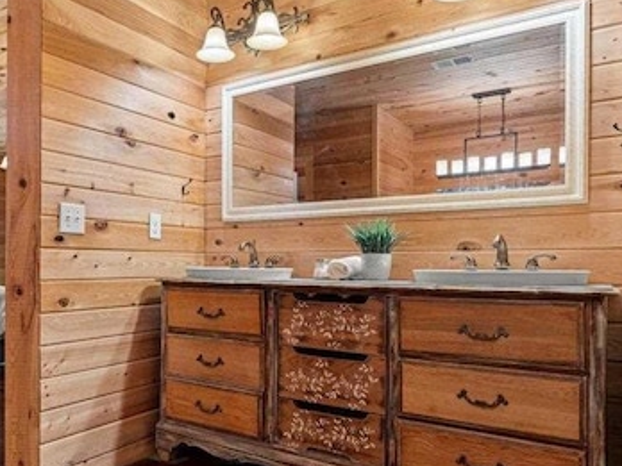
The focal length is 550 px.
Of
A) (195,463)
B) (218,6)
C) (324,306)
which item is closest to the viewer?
(324,306)

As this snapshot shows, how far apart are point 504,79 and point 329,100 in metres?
0.74

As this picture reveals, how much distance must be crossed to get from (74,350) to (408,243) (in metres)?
1.44

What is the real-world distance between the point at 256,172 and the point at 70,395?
1.35 metres

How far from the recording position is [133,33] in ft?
8.03

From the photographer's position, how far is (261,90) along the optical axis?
108 inches

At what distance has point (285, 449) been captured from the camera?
2035 mm

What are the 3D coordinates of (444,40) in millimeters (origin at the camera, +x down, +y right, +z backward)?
(-765, 513, -2326)

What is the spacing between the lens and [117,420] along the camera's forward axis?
90.5 inches

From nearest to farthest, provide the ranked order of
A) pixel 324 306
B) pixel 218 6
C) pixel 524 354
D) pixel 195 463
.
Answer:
1. pixel 524 354
2. pixel 324 306
3. pixel 195 463
4. pixel 218 6

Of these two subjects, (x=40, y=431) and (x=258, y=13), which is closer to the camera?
(x=40, y=431)

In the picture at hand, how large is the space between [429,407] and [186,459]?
48.6 inches

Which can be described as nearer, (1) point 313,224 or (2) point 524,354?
(2) point 524,354

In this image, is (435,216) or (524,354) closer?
(524,354)

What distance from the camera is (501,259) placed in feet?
6.67

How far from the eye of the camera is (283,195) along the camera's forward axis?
2.65 m

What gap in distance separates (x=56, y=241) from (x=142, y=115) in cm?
78

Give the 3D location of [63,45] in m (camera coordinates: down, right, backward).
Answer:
(-0.74, -0.99, -2.10)

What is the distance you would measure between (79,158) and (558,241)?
1.84 m

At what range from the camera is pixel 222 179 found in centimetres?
280

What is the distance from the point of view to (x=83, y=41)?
2.19 m

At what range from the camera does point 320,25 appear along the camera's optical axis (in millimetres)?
2614

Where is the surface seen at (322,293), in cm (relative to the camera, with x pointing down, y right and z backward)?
(22, 3, -199)
